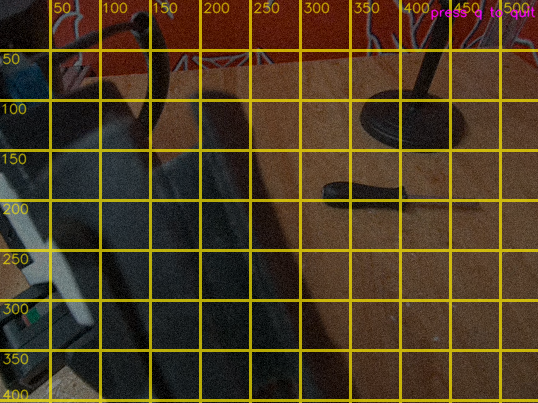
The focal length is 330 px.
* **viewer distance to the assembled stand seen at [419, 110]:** 44 centimetres
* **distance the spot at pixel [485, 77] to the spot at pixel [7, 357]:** 64 centimetres
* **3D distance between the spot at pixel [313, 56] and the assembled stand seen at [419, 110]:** 26 centimetres
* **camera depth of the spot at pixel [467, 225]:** 34 centimetres
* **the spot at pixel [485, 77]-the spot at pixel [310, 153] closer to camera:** The spot at pixel [310, 153]
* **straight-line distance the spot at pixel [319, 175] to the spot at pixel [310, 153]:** 4 centimetres
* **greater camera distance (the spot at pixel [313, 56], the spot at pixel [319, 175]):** The spot at pixel [313, 56]
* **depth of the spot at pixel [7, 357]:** 11 centimetres
